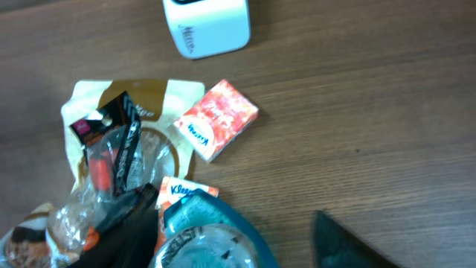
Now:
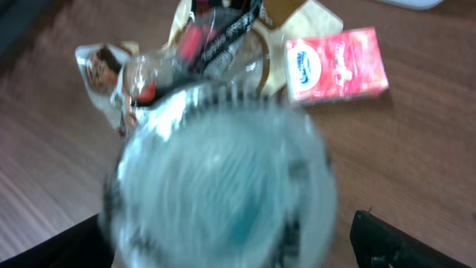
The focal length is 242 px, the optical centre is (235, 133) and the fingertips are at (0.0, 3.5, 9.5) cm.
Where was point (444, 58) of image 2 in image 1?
[276, 68]
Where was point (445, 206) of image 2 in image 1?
[340, 156]
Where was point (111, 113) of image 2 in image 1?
out of view
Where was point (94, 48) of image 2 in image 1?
[8, 235]
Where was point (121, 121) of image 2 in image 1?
out of view
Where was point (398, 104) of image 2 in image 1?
[272, 113]
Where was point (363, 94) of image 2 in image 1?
[247, 123]
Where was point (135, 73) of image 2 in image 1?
[64, 227]
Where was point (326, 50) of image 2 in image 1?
[204, 111]
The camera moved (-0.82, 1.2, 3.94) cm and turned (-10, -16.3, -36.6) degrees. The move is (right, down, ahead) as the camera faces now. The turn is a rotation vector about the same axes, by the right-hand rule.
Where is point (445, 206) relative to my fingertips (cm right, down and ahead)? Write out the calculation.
Same point in image 1: (340, 156)
Lens distortion: small
Without the rotation = (340, 156) rotated by (10, 16.3, 36.6) degrees = (398, 206)
Parallax in x = 398 − 445 = -47 px
Pixels from centre = 398 − 235 = 163 px
Depth = (focal length × move right − pixels from centre × move ahead) / parallax = (242 × (-0.82) − 163 × 3.94) / (-47) = (-198.44 − 642.22) / (-47) = -840.66 / (-47) = 17.9 cm
Right of the camera ≈ 15.8 cm
Down from the camera ≈ 5.5 cm
From the fingertips = (right, down, depth) − fingertips = (15.8, 5.5, 17.9) − (0.0, 3.5, 9.5) = (15.8, 2.0, 8.4) cm
Between the fingers? no
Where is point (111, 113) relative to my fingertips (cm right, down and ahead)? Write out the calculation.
Same point in image 1: out of view, so can't triangulate
Depth ≈ 22.0 cm
Right of the camera = (x − centre x) × depth / focal length = (111 − 235) × 22.0 / 242 = -11.3 cm
Down from the camera = (y − centre y) × depth / focal length = (113 − 133) × 22.0 / 242 = -1.8 cm
From the fingertips = (right, down, depth) − fingertips = (-11.3, -1.8, 22.0) − (0.0, 3.5, 9.5) = (-11.3, -5.3, 12.5) cm
Between the fingers? no
